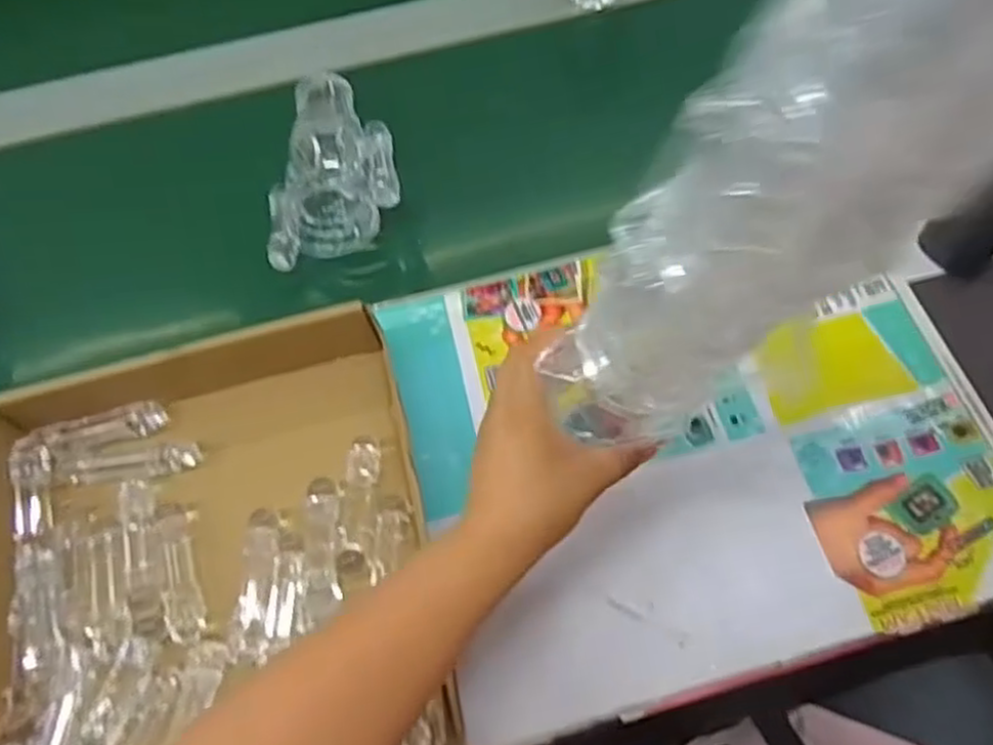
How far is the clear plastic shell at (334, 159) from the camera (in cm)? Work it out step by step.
Opposite edges: (336, 73), (331, 261)
True size ≈ 16.5 cm
Apparent size = √((336 − 331)² + (261 − 73)²) = 188 px
Focal length ≈ 740 px
Distance = focal length × true size ÷ apparent size = 740 × 16.5 ÷ 188 = 64.9 cm
